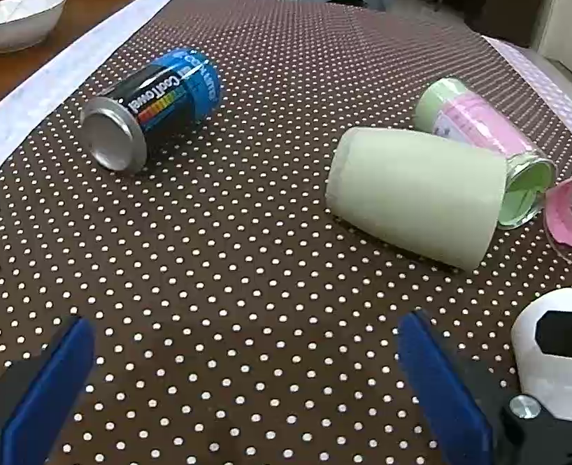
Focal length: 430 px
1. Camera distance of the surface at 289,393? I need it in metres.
0.198 m
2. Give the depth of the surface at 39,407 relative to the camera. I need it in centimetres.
7.2 cm
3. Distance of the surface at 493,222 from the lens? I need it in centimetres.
22.2 cm
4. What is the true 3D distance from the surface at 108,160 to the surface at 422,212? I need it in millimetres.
219 mm
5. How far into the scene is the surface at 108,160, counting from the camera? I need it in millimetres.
293 mm
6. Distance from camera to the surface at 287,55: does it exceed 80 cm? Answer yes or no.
no
